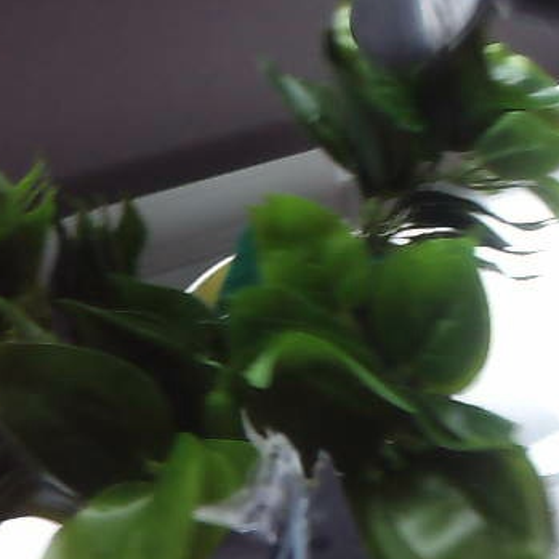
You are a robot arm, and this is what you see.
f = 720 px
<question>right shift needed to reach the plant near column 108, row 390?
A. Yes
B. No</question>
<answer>B.</answer>
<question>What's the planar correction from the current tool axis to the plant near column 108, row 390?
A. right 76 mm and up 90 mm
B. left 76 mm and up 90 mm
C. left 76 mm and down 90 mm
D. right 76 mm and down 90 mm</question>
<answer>C.</answer>
